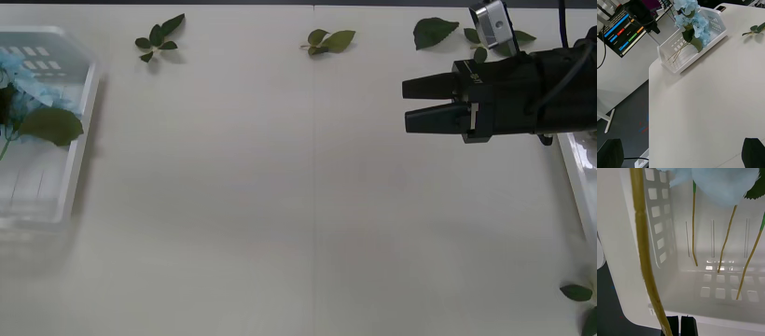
measured distance pixel x=626, y=123 to the blue flowers at x=689, y=11: 225.0 cm
closer to camera (the blue flowers at x=689, y=11 vs pixel x=739, y=101): pixel x=739, y=101
depth reading for pixel x=668, y=25: 229.3 cm
camera-to-pixel x=742, y=165 distance: 31.9 cm
pixel x=722, y=38 camera depth: 62.9 cm
pixel x=731, y=166 depth: 33.0 cm
